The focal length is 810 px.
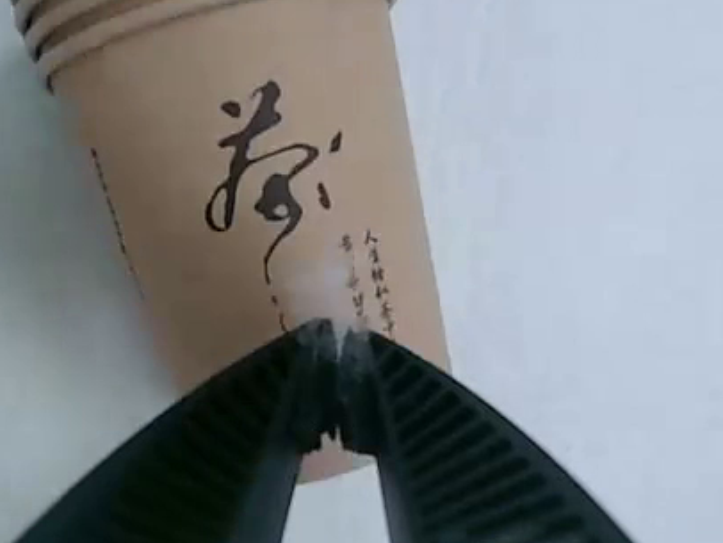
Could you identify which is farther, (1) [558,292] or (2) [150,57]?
(1) [558,292]

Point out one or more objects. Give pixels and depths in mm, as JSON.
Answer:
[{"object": "paper cups", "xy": [228, 145], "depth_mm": 138}]

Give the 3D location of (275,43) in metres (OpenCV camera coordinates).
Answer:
(-0.015, -0.039, 0.134)

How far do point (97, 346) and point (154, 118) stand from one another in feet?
0.26

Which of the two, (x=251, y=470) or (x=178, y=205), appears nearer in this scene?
(x=251, y=470)

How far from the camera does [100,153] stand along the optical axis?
14.5 centimetres

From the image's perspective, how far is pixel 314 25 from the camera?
0.14 m

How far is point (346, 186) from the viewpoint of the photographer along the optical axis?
14.6 centimetres

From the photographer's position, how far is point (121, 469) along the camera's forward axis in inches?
3.88

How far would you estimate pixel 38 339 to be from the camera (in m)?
0.19

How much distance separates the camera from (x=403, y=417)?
11.1cm

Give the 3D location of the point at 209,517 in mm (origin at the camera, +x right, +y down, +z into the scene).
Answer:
(-17, 28, 93)

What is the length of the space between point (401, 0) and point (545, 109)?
0.05 meters

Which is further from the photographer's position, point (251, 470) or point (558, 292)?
point (558, 292)

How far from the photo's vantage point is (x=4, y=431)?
19.1cm

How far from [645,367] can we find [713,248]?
37 millimetres

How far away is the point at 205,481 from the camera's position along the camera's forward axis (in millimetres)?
99

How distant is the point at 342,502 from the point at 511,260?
0.07m
